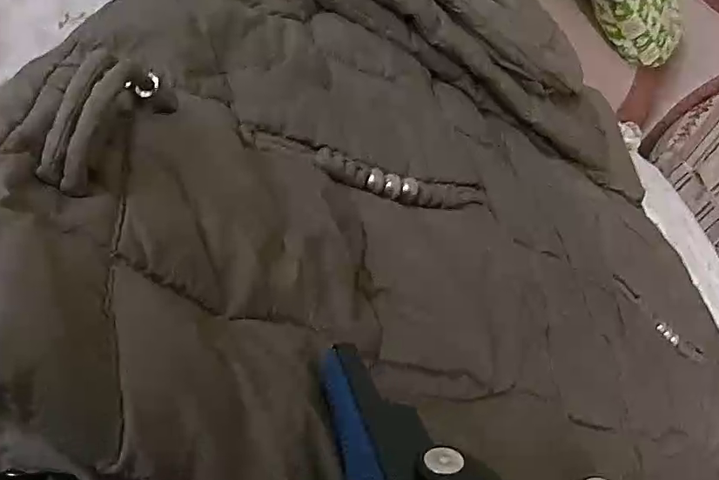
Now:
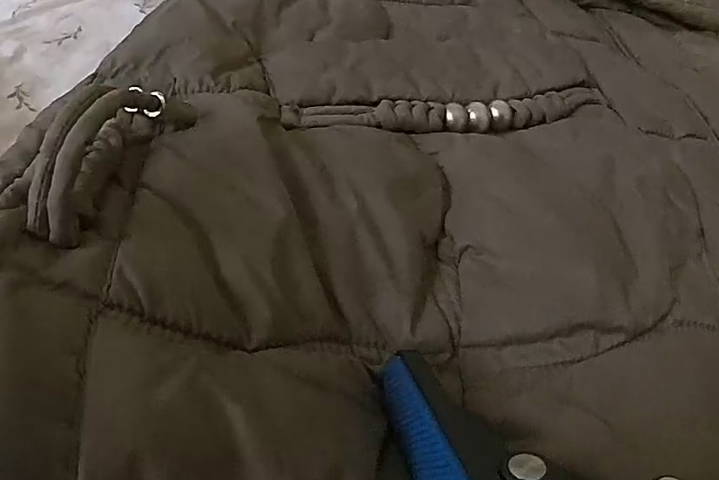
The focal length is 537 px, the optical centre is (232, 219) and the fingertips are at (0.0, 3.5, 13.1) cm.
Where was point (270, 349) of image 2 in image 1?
[243, 320]
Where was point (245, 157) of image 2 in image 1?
[218, 157]
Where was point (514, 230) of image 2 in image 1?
[414, 284]
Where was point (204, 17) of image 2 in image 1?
[182, 18]
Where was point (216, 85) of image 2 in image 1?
[188, 86]
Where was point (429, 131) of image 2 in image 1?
[353, 186]
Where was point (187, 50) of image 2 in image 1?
[165, 45]
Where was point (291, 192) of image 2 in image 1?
[256, 199]
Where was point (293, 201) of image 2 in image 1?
[258, 207]
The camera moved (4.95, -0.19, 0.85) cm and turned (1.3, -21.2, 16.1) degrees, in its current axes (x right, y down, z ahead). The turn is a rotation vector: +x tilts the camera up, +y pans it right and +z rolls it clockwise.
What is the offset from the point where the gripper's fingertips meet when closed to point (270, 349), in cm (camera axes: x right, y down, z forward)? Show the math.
Match in image 1: (243, 320)
Lens distortion: small
With the camera's turn undone = (243, 320) rotated by (-1.3, 21.2, -16.1) degrees = (484, 305)
Parallax in x = 484 − 270 = 214 px
Pixels from centre = 484 − 232 = 252 px
Depth = (focal length × move right − pixels from centre × move ahead) / parallax = (537 × 4.95 − 252 × 0.85) / 214 = (2658.15 − 214.2) / 214 = 2443.95 / 214 = 11.4 cm
Right of the camera = (x − centre x) × depth / focal length = (270 − 232) × 11.4 / 537 = 0.8 cm
Down from the camera = (y − centre y) × depth / focal length = (349 − 219) × 11.4 / 537 = 2.8 cm
From the fingertips = (right, down, depth) − fingertips = (0.8, 2.8, 11.4) − (0.0, 3.5, 13.1) = (0.8, -0.7, -1.7) cm
Would the fingertips close on that exact spot? maybe
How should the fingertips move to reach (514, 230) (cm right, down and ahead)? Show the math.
Match in image 1: (414, 284)
Lens distortion: too large to triangulate
Depth by eye ≈ 13.7 cm
Right of the camera ≈ 8.0 cm
Down from the camera ≈ 0.3 cm
From the fingertips = (right, down, depth) − fingertips = (8.0, 0.3, 13.7) − (0.0, 3.5, 13.1) = (8.0, -3.2, 0.6) cm
Would the fingertips close on that exact spot? no
